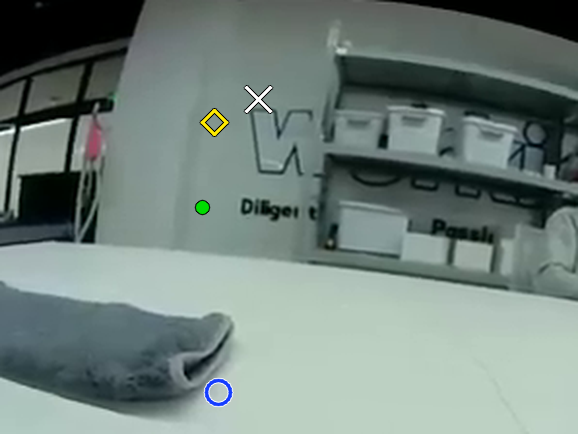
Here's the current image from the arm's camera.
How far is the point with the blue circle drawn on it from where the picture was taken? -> 0.24 metres
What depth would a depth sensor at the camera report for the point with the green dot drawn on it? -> 2.90 metres
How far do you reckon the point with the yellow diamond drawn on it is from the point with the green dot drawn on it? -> 0.61 metres
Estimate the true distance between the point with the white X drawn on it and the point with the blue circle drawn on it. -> 2.80 metres
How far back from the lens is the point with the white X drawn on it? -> 2.87 metres
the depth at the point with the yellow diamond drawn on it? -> 2.91 metres
